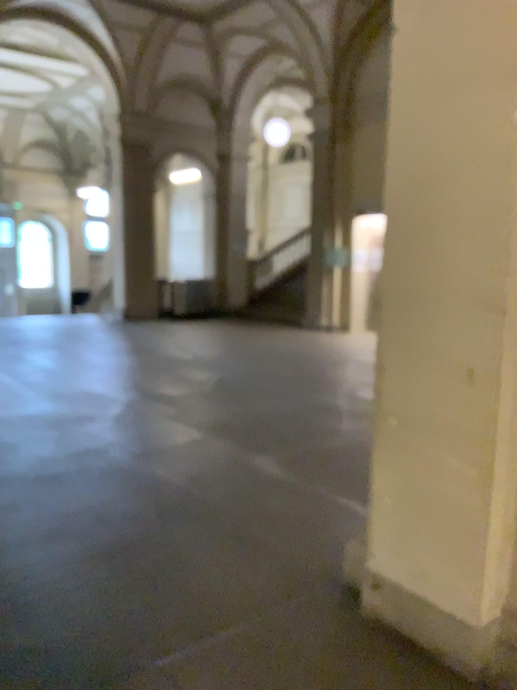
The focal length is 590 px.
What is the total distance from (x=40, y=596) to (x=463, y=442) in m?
2.00

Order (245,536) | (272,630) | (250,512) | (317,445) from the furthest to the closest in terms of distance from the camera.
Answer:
1. (317,445)
2. (250,512)
3. (245,536)
4. (272,630)

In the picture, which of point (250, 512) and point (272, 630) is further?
point (250, 512)

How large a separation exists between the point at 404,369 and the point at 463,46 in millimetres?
1201

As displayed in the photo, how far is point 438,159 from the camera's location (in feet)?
7.13

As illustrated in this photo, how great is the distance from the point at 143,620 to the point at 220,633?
0.35 meters

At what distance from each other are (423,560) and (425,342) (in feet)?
2.90

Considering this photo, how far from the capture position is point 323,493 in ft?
13.0

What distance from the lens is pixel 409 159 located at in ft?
7.45

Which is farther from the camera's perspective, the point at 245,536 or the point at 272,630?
the point at 245,536

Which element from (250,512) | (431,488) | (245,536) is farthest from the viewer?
(250,512)

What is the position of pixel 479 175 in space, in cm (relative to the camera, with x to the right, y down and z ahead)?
(77, -59, 205)

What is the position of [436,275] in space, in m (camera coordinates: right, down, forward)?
(0.67, -0.26, 2.22)

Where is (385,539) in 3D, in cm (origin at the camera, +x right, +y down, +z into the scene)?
(54, 84, 252)

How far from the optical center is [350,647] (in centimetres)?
239

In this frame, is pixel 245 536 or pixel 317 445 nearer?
pixel 245 536

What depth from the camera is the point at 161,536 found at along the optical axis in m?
3.29

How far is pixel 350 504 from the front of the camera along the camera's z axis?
3805 mm

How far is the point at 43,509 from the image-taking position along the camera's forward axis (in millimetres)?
3602

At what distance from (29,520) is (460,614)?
96.2 inches

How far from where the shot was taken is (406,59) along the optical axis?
226 cm

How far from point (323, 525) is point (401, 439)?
4.28 feet

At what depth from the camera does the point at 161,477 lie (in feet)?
13.7
